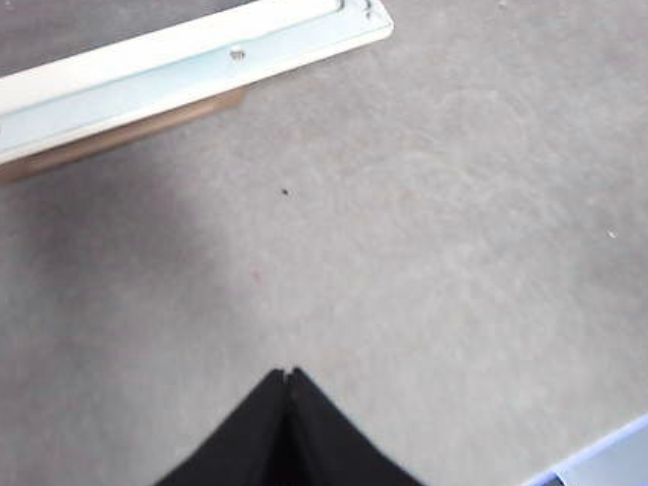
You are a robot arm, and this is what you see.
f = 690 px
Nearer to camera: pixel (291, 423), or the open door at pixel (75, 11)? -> Pixel (291, 423).
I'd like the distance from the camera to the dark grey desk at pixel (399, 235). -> About 37.2cm.
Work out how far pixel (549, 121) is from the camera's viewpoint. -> About 41.6cm.
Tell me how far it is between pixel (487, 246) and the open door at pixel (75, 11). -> About 26.0cm.
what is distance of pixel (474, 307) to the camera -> About 36.7cm.
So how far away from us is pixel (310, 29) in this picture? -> About 35.2cm.
